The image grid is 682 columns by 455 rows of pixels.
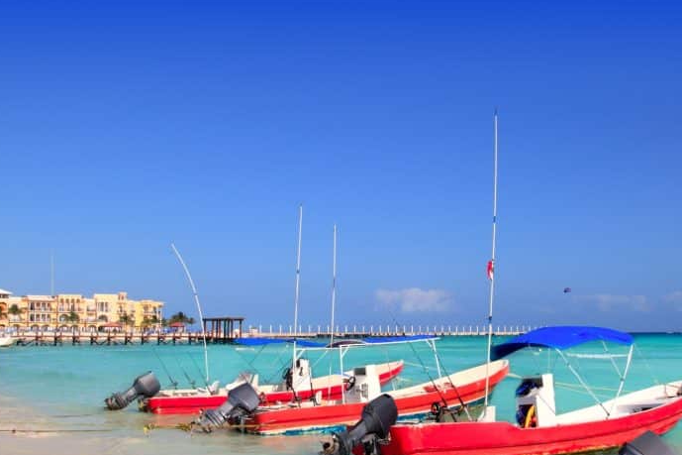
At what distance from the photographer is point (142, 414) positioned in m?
24.2

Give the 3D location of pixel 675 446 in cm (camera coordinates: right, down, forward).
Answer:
(759, 497, 1826)

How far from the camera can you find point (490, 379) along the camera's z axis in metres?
23.4

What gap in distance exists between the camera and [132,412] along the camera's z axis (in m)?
24.9

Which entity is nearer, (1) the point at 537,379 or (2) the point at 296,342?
(1) the point at 537,379

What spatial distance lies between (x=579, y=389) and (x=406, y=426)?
21.5 m

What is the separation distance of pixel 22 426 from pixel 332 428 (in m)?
8.09

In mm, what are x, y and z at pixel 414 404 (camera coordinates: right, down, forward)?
(1861, 4509, 20560)

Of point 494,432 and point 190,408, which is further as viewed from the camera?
point 190,408

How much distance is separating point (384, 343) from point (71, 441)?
7.45 meters

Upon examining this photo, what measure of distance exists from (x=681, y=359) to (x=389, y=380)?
42681 mm

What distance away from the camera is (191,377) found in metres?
44.9

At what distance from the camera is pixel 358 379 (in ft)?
67.0

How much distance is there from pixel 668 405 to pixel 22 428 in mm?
15062

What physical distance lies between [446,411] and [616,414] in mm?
4533

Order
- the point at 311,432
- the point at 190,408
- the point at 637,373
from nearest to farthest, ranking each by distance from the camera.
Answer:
the point at 311,432 → the point at 190,408 → the point at 637,373

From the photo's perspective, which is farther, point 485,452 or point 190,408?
point 190,408

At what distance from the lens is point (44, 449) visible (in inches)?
656

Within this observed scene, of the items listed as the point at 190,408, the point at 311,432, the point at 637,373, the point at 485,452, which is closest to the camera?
the point at 485,452

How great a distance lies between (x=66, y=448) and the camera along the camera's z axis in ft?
55.7

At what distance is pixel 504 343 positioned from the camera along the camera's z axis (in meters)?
16.0

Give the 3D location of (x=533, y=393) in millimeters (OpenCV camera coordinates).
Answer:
(3666, 3162, 15439)

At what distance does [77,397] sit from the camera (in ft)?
101
